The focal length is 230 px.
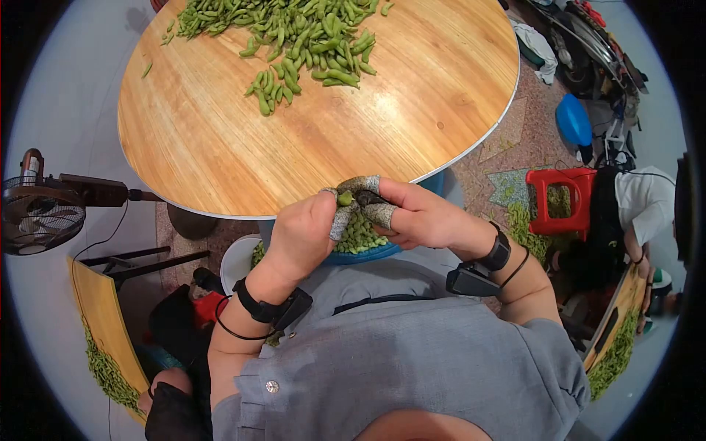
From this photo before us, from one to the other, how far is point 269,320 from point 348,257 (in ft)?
0.785

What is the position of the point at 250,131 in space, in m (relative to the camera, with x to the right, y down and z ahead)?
(-0.155, -0.124, 0.314)

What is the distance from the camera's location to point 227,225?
1078 millimetres

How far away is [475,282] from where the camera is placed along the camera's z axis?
0.230 m

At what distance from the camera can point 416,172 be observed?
0.315m

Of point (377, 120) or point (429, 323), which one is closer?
point (429, 323)

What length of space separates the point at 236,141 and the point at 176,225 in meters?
1.176

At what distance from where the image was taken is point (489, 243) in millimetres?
218

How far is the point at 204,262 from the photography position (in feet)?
3.541

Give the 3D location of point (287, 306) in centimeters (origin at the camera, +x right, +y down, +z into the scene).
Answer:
(-8.6, 13.2, 28.4)

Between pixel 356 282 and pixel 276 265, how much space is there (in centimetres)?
13.2

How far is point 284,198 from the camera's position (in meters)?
0.315

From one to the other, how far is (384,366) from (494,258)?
0.171 metres

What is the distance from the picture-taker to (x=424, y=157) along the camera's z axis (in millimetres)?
314

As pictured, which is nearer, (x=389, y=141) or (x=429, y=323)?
(x=429, y=323)

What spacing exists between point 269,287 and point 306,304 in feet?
0.278

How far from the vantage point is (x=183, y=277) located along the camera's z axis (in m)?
1.086

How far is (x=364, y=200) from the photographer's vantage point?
0.251 metres

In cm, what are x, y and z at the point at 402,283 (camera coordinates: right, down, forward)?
(7.9, 10.8, 31.6)

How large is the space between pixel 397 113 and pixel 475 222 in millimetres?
199
